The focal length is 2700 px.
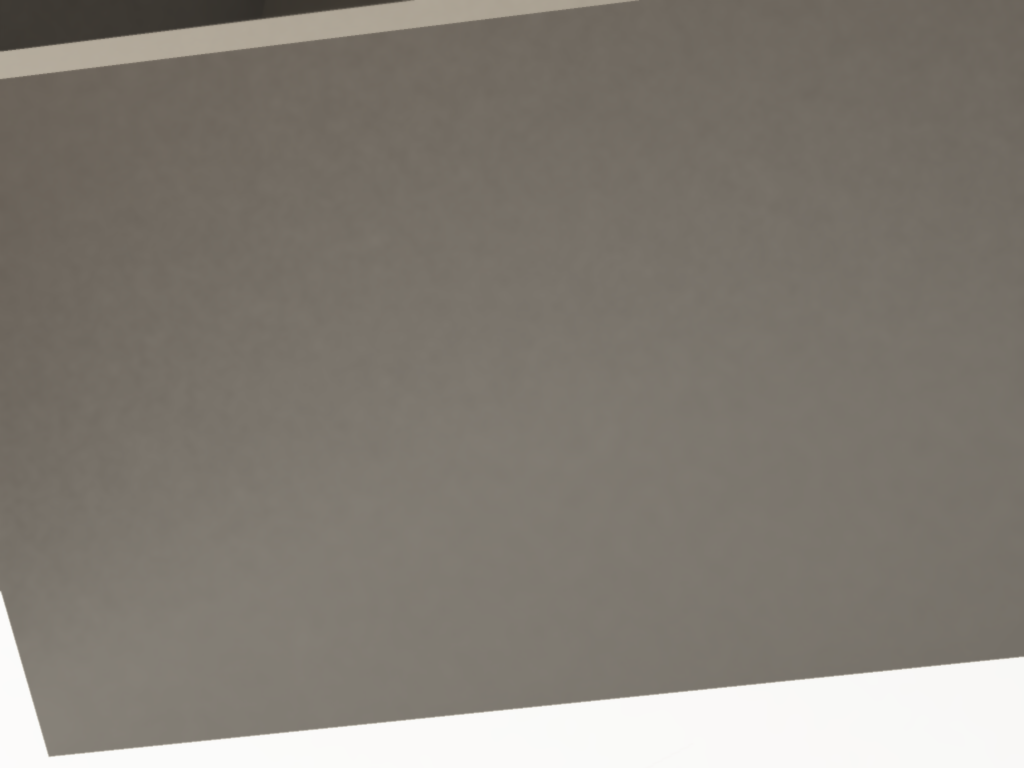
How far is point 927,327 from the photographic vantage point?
399 millimetres

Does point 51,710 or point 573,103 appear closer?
point 573,103

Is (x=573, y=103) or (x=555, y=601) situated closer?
(x=573, y=103)

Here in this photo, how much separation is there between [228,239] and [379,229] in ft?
0.07

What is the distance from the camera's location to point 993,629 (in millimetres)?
427

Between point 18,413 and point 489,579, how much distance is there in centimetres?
7.7

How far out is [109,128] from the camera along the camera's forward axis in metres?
0.38

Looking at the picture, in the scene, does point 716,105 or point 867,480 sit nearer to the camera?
point 716,105

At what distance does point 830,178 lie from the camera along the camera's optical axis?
1.267 feet

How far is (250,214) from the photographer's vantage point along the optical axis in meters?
0.39

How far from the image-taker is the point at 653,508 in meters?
0.42

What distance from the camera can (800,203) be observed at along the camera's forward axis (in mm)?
388

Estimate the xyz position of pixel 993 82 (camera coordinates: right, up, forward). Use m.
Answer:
(0.067, 0.042, 0.378)

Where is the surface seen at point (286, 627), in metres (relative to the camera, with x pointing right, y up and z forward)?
(-0.036, -0.039, 0.429)

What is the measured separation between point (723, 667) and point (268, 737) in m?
0.07

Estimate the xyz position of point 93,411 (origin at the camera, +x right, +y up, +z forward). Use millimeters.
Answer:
(-63, -4, 408)

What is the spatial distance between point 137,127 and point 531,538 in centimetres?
9.0

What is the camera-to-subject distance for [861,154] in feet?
1.26

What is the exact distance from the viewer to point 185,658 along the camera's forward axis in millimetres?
432

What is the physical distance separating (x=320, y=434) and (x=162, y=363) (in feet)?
0.09
